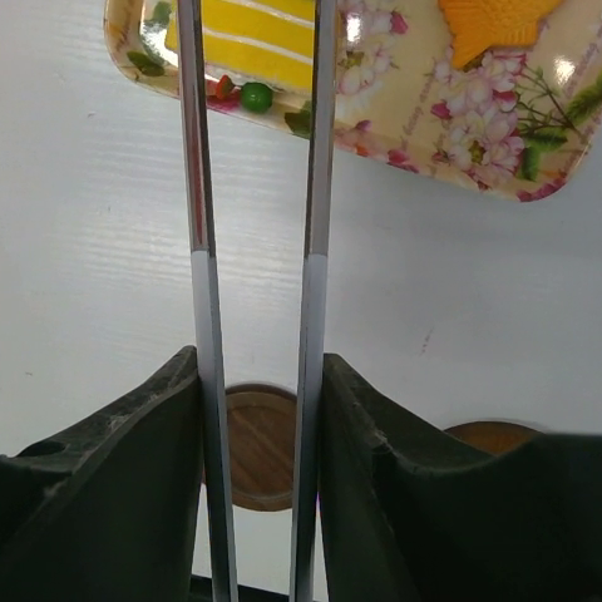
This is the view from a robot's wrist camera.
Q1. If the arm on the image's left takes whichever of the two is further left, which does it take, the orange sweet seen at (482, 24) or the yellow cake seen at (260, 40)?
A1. the yellow cake

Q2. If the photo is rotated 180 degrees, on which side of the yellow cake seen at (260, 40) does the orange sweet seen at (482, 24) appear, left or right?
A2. left

